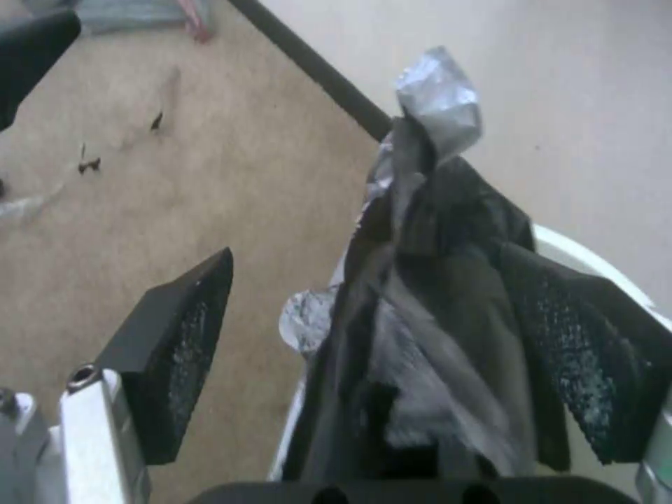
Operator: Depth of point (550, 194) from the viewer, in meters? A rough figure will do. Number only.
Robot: 0.47
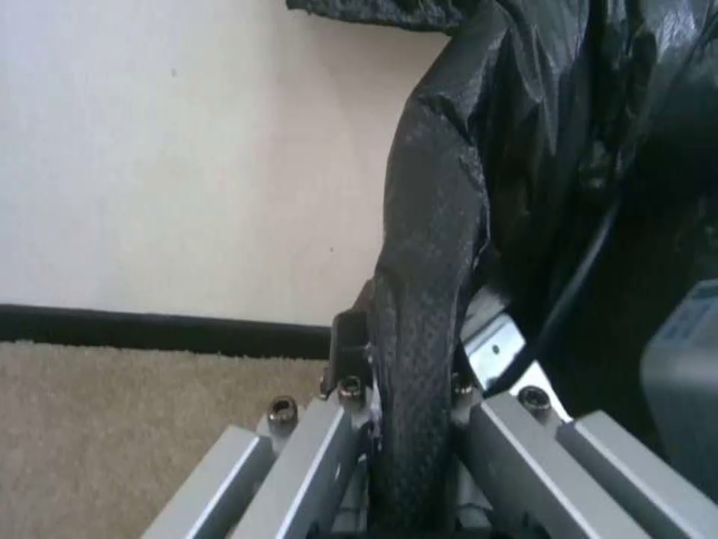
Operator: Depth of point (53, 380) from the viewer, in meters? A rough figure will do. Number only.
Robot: 0.52
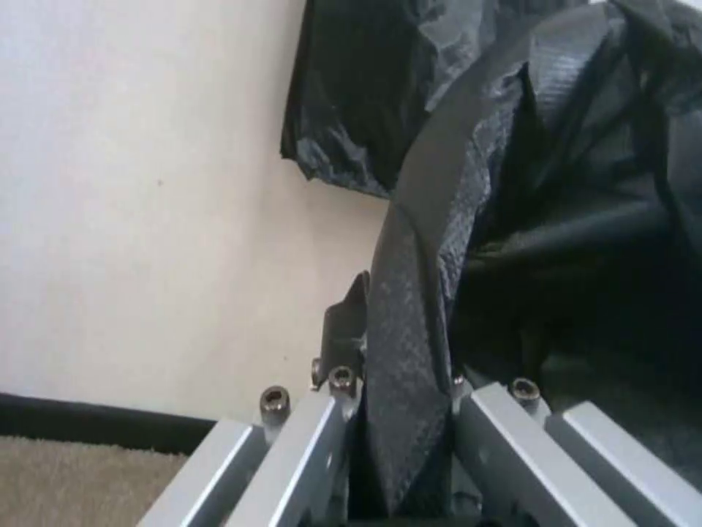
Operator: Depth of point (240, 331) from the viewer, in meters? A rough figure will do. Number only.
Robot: 0.50
